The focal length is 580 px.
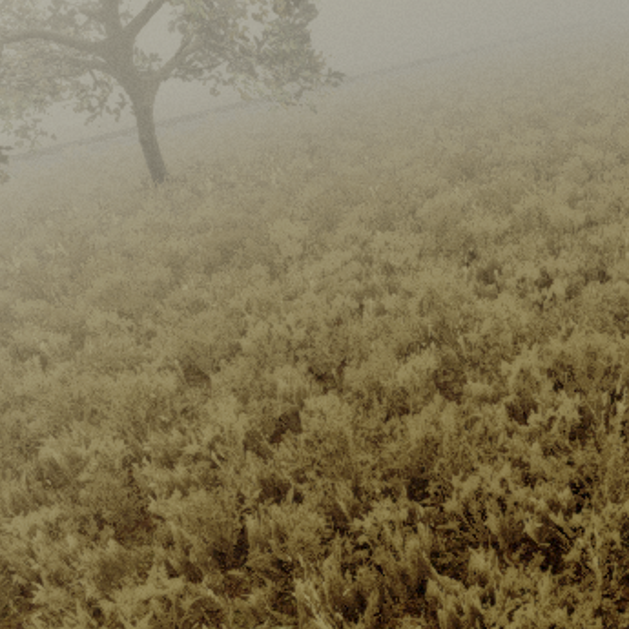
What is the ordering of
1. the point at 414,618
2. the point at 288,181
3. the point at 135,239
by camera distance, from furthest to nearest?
the point at 288,181 → the point at 135,239 → the point at 414,618

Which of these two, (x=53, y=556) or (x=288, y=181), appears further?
(x=288, y=181)

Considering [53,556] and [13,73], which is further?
[13,73]

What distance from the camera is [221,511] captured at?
4020 millimetres

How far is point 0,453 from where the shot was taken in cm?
574

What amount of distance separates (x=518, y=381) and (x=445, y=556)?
5.52 ft

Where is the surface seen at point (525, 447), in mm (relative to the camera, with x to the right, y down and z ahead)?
(1504, 946, 3879)

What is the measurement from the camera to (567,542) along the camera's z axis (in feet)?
10.4

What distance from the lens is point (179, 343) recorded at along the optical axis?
259 inches

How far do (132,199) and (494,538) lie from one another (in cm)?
1442

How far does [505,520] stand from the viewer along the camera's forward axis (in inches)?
136

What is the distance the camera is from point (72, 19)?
61.8ft

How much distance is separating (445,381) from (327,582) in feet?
8.73

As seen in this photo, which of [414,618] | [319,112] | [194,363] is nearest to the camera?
[414,618]

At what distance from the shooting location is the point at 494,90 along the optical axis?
21970 millimetres

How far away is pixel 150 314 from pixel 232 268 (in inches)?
60.4

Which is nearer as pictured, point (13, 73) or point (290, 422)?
point (290, 422)

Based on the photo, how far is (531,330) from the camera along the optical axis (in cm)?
502

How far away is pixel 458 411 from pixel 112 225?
34.5 feet

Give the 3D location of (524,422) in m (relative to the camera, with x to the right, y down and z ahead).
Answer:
(1.74, 0.89, 4.55)

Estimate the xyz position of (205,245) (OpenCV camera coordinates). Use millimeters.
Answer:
(-1653, -1066, 9995)

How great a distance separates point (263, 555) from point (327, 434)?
1.20 meters

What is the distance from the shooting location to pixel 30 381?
6.66m
